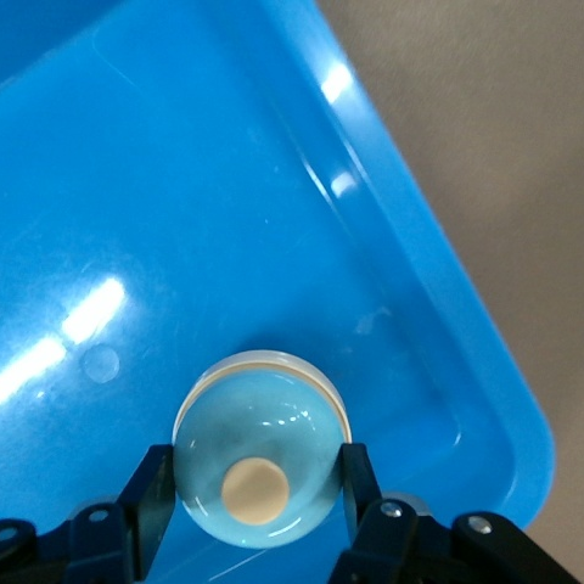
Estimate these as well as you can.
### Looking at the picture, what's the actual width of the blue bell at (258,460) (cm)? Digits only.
5.4

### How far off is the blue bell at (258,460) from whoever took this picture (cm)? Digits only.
13.7

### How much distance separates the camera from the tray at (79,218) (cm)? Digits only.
18.4

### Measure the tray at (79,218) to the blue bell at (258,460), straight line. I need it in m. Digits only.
0.117

